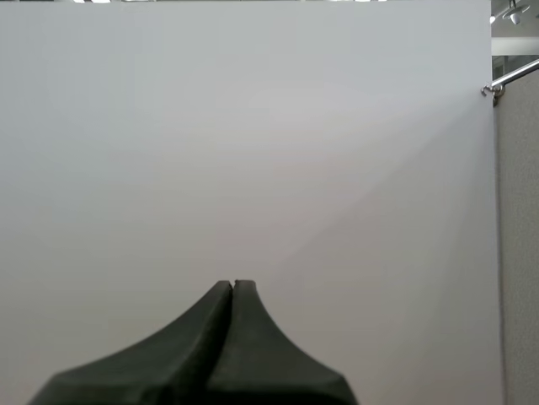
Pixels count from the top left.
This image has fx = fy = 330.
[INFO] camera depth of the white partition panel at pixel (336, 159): 53.7 cm
